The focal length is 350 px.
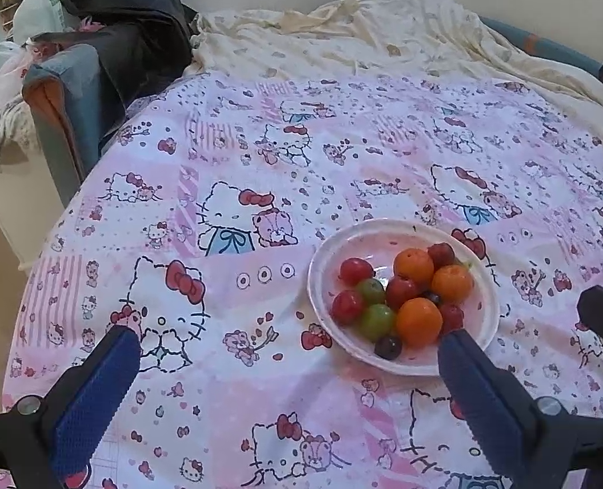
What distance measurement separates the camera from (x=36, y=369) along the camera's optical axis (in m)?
0.240

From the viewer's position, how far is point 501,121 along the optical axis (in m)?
0.669

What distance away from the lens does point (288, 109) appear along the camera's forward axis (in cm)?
66.0

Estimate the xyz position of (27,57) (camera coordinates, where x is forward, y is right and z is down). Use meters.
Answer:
(0.551, -0.644, -0.434)

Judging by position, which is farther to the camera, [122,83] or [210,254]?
[122,83]

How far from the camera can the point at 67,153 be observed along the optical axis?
422 millimetres

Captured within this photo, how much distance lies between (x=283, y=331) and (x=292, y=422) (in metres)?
0.086

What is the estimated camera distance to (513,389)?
0.071m

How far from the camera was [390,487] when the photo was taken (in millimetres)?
200

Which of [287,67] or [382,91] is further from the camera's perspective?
[287,67]

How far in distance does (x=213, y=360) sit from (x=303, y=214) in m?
0.212

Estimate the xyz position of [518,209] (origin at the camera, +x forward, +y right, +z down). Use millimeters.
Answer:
(425, 305, -45)

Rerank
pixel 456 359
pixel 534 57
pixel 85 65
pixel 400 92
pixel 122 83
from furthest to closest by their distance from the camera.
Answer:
1. pixel 534 57
2. pixel 400 92
3. pixel 122 83
4. pixel 85 65
5. pixel 456 359

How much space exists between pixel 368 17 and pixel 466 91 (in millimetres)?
659

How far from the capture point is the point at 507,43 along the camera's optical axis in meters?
1.030

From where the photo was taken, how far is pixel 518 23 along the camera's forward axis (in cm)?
103.7

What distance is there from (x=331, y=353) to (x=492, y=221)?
289 mm

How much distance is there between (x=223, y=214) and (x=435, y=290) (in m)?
0.253

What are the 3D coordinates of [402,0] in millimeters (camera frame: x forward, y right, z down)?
(1237, 458, -1071)

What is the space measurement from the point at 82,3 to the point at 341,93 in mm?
896

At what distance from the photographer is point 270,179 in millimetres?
477

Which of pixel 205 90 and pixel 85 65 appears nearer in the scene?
pixel 85 65

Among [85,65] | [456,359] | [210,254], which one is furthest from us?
[85,65]
